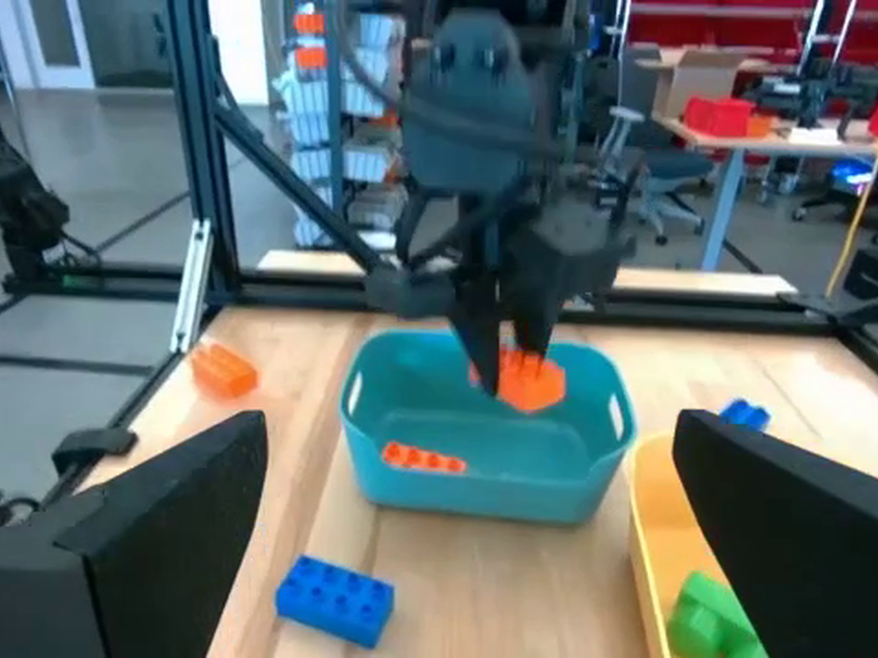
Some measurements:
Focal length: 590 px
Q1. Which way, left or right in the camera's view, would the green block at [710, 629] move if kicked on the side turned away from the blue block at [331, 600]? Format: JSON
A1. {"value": "left"}

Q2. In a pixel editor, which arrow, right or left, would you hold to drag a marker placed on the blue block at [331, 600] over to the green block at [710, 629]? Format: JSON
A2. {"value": "right"}

